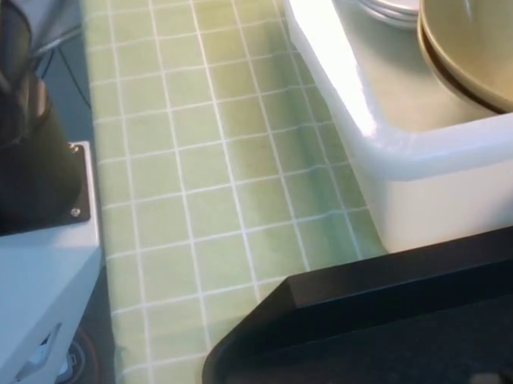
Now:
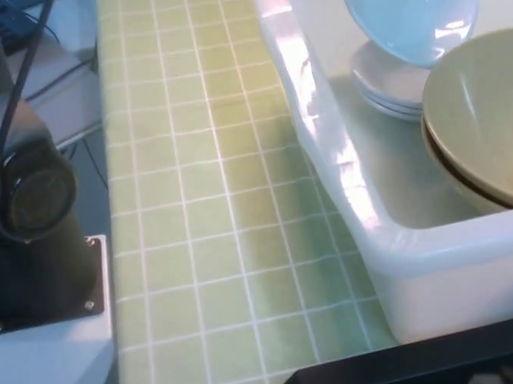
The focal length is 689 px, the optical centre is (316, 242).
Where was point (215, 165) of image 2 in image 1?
[201, 71]
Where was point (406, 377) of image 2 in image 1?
[395, 284]
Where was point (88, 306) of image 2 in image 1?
[74, 213]
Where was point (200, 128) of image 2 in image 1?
[185, 31]
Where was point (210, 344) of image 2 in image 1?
[199, 252]
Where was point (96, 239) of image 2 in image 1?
[79, 145]
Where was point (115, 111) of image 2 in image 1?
[95, 13]
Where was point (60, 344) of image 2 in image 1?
[45, 250]
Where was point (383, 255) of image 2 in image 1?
[379, 157]
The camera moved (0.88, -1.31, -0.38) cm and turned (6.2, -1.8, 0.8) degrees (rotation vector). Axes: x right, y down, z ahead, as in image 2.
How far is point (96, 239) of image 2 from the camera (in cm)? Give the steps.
Match in image 1: (79, 145)
Lens distortion: small
Without the rotation = (79, 145) rotated by (-6.2, 1.8, -0.8) degrees = (104, 224)
Parallax in y = 224 − 239 = -15 px
Pixels from centre = 224 − 242 = -18 px
Depth = (focal length × move down − pixels from centre × move ahead) / parallax = (689 × (-1.31) − (-18) × (-0.38)) / (-15) = (-902.59 − 6.84) / (-15) = -909.43 / (-15) = 60.6 cm
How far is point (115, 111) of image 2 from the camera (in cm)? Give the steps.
Match in image 1: (95, 13)
Lens distortion: small
Without the rotation = (95, 13) rotated by (-6.2, 1.8, -0.8) degrees = (122, 98)
Parallax in y = 98 − 111 = -13 px
Pixels from centre = 98 − 242 = -144 px
Depth = (focal length × move down − pixels from centre × move ahead) / parallax = (689 × (-1.31) − (-144) × (-0.38)) / (-13) = (-902.59 − 54.72) / (-13) = -957.31 / (-13) = 73.6 cm
